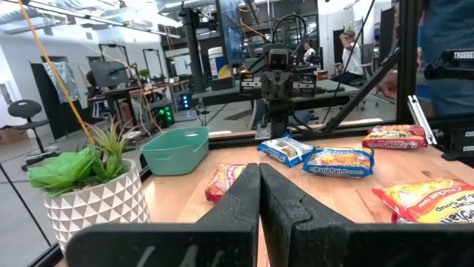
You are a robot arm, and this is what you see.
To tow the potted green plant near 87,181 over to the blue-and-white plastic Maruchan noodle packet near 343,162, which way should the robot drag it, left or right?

right

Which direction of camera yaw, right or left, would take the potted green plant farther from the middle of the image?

right

